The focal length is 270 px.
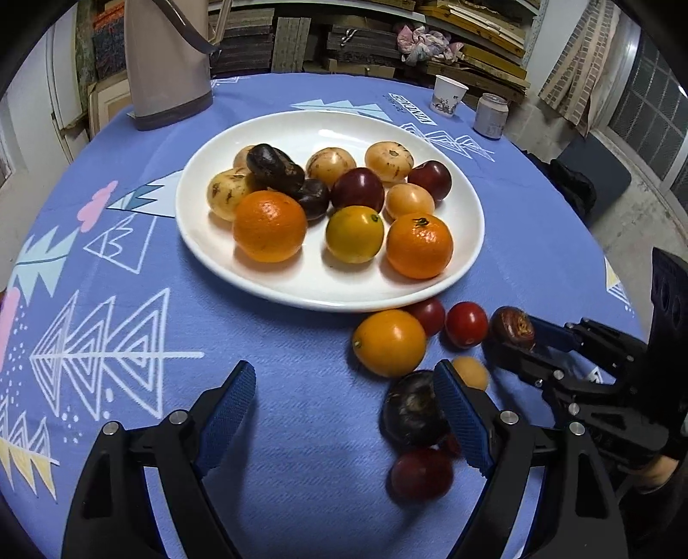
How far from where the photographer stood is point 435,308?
0.152m

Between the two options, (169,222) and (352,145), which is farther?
(352,145)

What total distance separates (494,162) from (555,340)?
0.329 metres

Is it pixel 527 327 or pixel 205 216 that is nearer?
pixel 527 327

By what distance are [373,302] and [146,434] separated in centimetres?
11.9

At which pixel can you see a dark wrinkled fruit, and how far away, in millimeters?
(413,409), 119 millimeters

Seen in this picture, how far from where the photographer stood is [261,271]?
6.39 inches

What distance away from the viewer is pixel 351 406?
13.8 cm

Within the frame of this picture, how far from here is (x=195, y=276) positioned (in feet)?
0.540

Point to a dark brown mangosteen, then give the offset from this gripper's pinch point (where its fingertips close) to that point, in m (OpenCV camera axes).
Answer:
(513, 328), offset (0.114, -0.011, 0.022)

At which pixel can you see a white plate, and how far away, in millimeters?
(465, 207), 212 millimeters

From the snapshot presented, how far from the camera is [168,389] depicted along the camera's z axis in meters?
0.122

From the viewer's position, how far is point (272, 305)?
0.163 meters

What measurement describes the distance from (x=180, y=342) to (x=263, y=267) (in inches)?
2.89

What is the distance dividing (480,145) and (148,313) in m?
0.528

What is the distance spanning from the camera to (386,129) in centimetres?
26.0

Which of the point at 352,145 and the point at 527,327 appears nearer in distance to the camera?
the point at 527,327

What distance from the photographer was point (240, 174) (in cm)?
16.3

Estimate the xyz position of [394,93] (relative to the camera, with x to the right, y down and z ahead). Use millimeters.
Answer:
(113, -457, 472)

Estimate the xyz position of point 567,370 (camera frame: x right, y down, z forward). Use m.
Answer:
(0.131, 0.046, 0.110)

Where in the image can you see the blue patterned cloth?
(108, 301)

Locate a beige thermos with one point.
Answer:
(166, 60)

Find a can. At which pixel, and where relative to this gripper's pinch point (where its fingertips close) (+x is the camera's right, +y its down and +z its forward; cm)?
(490, 116), offset (28.6, -38.0, 24.5)
